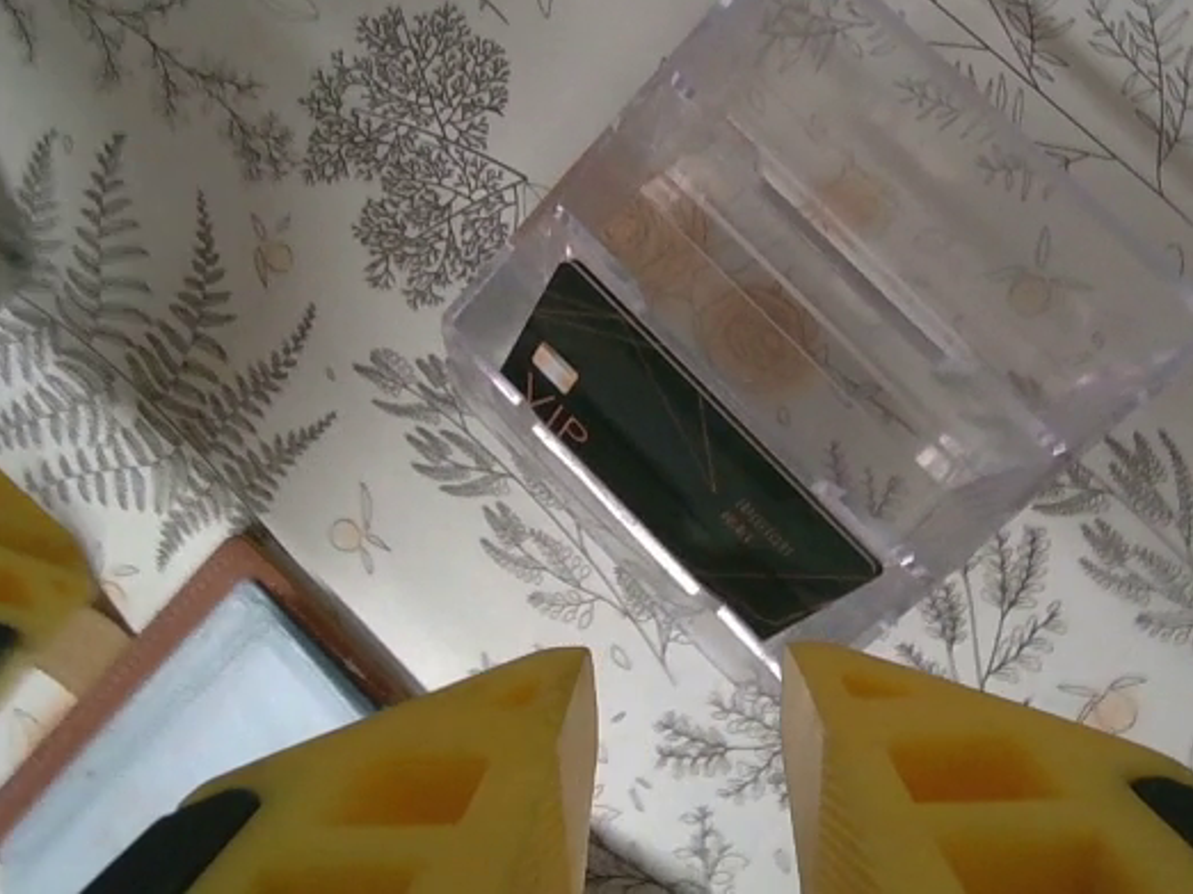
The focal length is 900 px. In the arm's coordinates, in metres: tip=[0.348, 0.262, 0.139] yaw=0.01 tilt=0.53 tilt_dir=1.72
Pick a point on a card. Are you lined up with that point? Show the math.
Card: at (695, 485)
Going straight down, the gripper lands at: (722, 553)
Offset right in the picture: about -0.005 m
Offset up in the picture: about 0.014 m
Picture right, in the arm's axes = (cos(yaw), sin(yaw)) = (cos(0.01), sin(0.01)) = (1.000, 0.010)
Picture up, in the arm's axes = (-sin(yaw), cos(yaw)) = (-0.010, 1.000)
Move = offset right * picture right + offset up * picture up = -0.005 * (1.000, 0.010) + 0.014 * (-0.010, 1.000) = (-0.005, 0.014) m
Target = tip + move = (0.348, 0.262) + (-0.005, 0.014) = (0.343, 0.276) m
Length of the move = sqrt((-0.005)^2 + 0.014^2) = 0.015 m
Lined up (within 0.02 m)? 0.015 < 0.02, so yes
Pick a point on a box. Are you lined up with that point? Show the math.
Box: at (970, 286)
Going straight down, the gripper lands at: (722, 553)
Offset right in the picture: about 0.060 m
Offset up in the picture: about 0.058 m
Picture right, in the arm's axes = (cos(yaw), sin(yaw)) = (cos(0.01), sin(0.01)) = (1.000, 0.010)
Picture up, in the arm's axes = (-sin(yaw), cos(yaw)) = (-0.010, 1.000)
Move = offset right * picture right + offset up * picture up = 0.060 * (1.000, 0.010) + 0.058 * (-0.010, 1.000) = (0.059, 0.059) m
Target = tip + move = (0.348, 0.262) + (0.059, 0.059) = (0.407, 0.321) m
Length of the move = sqrt(0.059^2 + 0.059^2) = 0.083 m
Lined up (within 0.02 m)? 0.083 >= 0.02, so no
